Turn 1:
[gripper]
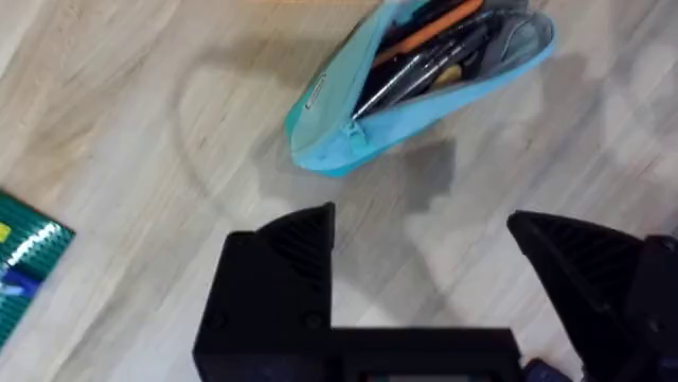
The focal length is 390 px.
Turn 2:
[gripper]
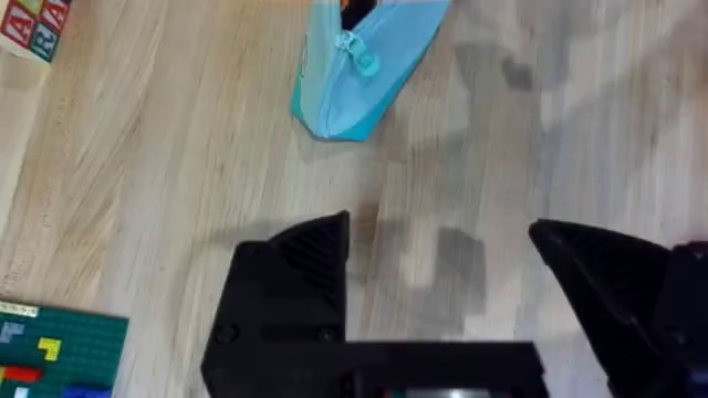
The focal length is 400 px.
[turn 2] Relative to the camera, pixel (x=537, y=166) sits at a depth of 14.8 inches.
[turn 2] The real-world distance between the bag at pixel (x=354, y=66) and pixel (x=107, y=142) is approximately 9.2 inches.
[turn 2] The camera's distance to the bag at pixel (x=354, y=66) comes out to 11.9 inches.
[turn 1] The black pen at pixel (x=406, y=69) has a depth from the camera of 13.3 inches.
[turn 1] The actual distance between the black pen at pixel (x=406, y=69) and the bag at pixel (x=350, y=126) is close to 3.8 inches.
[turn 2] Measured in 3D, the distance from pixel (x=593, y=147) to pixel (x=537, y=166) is 2.3 inches.
